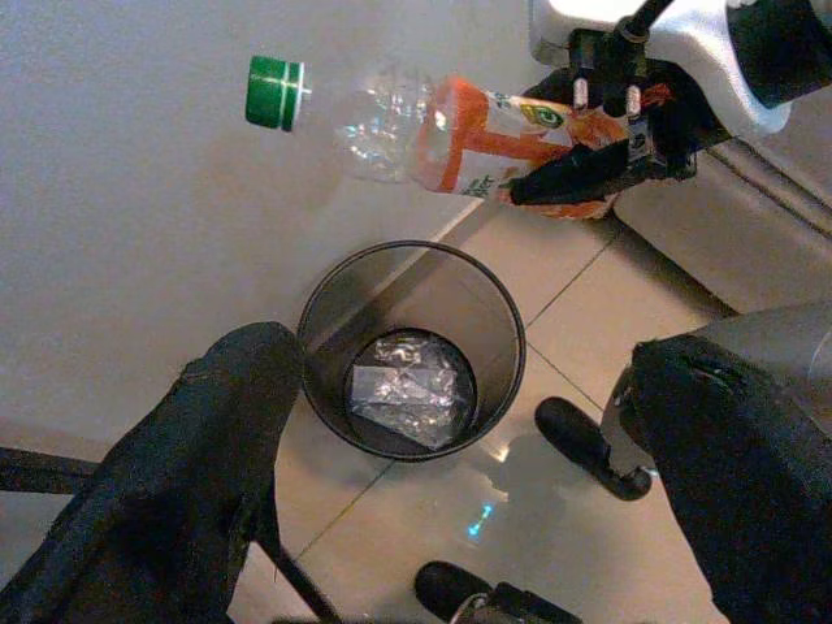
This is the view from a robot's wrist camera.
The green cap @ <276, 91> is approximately 2.1 centimeters in width.
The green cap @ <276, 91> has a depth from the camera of 21.6 centimeters.
